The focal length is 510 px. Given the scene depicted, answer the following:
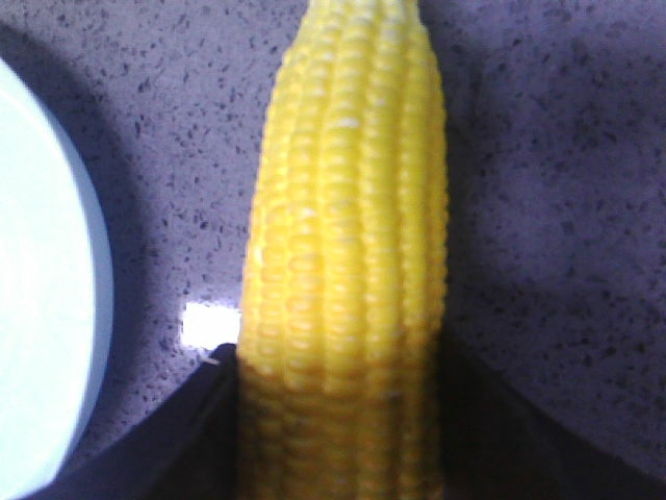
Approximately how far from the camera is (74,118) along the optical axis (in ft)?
0.552

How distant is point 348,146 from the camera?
0.098 m

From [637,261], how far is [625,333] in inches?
0.72

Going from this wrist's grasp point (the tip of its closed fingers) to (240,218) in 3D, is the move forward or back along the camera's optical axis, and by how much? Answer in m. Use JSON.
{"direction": "forward", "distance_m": 0.038}

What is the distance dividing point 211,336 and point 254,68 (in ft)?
0.269

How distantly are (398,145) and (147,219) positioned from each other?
9.4 centimetres

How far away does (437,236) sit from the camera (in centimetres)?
10.6

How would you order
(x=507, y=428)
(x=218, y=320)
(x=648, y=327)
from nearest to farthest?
(x=507, y=428)
(x=648, y=327)
(x=218, y=320)

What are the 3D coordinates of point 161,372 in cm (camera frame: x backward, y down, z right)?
(-15.9, 4.1, -5.2)

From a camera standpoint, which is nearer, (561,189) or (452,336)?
(452,336)

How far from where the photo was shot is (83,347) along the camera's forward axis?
14.9cm

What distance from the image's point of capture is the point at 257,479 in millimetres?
67

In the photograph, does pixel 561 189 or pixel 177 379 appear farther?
pixel 177 379

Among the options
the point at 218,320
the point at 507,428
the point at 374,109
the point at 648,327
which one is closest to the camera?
the point at 507,428

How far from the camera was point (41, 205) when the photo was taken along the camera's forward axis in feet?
0.529

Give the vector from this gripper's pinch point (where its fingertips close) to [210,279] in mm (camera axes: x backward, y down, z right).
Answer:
(-40, -19, -39)

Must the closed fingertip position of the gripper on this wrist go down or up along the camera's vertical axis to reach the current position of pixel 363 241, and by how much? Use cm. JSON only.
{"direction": "up", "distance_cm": 3.1}

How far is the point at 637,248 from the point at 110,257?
0.493ft

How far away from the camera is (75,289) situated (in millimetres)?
155

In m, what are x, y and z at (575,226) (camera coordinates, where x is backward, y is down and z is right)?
(-0.134, -0.003, 0.064)

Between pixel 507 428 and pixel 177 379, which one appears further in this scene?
pixel 177 379

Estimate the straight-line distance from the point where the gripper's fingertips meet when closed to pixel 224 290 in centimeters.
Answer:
5.4

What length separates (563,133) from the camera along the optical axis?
13.5cm

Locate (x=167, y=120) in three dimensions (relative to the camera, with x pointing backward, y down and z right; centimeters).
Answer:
(-16.1, -3.7, -5.1)

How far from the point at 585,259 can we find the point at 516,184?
0.026 meters

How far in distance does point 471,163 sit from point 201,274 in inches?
3.38

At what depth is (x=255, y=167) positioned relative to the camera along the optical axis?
0.506 ft
